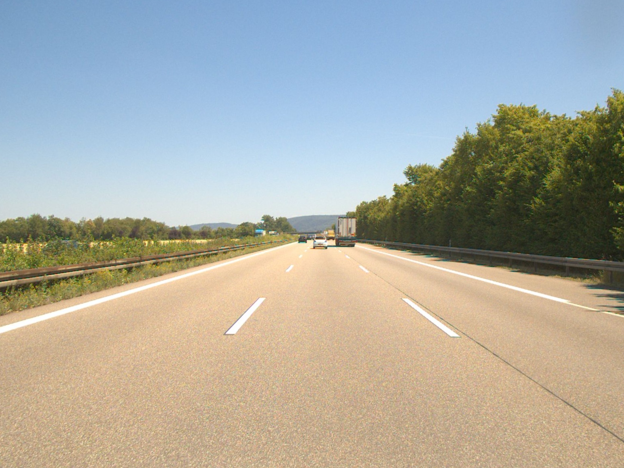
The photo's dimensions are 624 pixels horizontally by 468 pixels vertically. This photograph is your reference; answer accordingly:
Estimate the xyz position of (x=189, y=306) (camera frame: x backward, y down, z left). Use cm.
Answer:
(-1405, 148, 261)

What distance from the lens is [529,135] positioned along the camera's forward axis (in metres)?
38.8

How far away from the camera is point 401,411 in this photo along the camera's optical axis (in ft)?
18.6

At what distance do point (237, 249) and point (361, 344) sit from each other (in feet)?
144

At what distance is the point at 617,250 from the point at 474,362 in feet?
66.7

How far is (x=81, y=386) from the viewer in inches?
261

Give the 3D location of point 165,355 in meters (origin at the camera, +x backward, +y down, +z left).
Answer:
(-8.34, 1.47, 1.85)

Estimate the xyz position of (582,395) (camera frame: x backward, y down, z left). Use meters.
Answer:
(-6.18, 1.48, -2.60)

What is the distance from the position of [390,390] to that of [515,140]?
119 ft

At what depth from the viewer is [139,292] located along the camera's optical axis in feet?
56.9

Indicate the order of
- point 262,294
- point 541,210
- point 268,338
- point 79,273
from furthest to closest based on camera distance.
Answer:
point 541,210
point 79,273
point 262,294
point 268,338

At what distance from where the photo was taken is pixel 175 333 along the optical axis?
10.1 metres

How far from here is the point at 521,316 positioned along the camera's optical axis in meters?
12.4

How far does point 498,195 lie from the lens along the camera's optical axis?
38.2 metres

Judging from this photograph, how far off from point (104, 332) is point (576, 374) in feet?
22.7

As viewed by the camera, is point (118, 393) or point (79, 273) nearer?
point (118, 393)

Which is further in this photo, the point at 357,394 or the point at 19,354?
the point at 19,354

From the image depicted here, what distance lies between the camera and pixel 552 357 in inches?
321

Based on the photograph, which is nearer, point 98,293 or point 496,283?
point 98,293

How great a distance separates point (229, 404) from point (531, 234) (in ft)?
99.3

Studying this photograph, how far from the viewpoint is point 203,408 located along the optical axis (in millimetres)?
5777

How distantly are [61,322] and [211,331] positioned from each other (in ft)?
9.50

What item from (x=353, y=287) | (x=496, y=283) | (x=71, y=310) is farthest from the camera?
(x=496, y=283)
